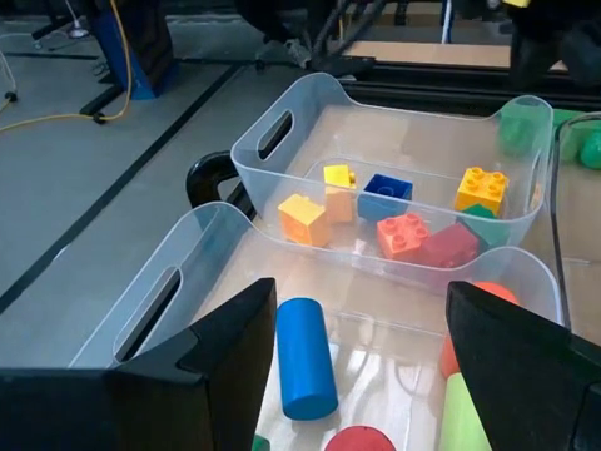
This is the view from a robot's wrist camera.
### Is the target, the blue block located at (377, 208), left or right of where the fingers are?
right

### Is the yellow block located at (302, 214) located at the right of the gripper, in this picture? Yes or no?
no

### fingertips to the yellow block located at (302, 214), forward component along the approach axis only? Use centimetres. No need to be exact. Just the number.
18

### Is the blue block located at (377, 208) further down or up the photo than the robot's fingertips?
up

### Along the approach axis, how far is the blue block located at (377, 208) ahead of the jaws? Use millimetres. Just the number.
148

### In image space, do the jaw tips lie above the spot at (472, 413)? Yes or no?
yes

